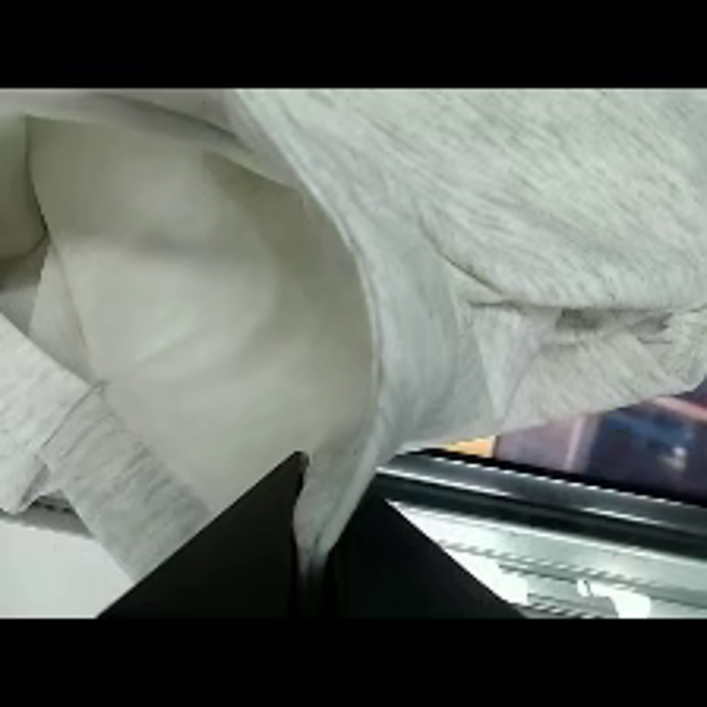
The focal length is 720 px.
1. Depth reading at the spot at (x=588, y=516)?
32.2 cm
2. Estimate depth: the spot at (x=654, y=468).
31.2 cm
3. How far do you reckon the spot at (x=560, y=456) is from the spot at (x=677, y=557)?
6.8 cm
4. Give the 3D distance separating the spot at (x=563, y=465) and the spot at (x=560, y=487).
1.0 cm
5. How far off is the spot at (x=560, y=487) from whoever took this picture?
32.0 cm
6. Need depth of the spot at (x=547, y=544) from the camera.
32.8 cm
